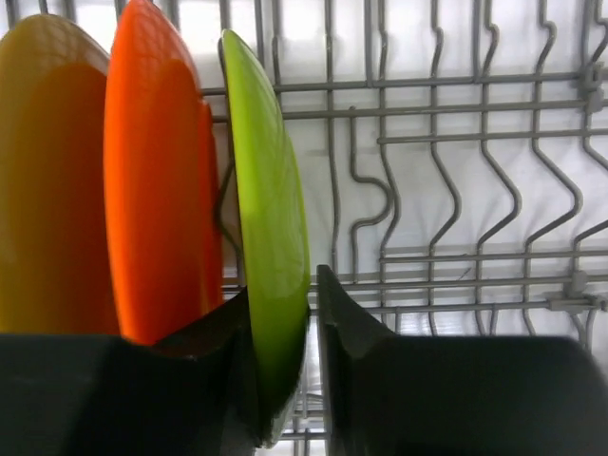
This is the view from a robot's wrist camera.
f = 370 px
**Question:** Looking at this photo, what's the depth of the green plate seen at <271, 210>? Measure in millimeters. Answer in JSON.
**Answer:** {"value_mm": 90}

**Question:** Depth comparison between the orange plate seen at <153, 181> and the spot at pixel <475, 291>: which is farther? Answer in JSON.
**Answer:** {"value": "spot at pixel <475, 291>"}

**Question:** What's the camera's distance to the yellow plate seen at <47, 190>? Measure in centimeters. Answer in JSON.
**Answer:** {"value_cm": 9.9}

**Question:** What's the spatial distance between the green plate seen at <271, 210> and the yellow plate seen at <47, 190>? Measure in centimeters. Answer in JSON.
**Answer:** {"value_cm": 6.2}

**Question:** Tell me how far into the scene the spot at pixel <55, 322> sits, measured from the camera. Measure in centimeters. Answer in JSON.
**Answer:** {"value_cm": 9.6}

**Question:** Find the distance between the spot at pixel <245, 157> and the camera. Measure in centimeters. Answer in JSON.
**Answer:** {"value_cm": 8.7}

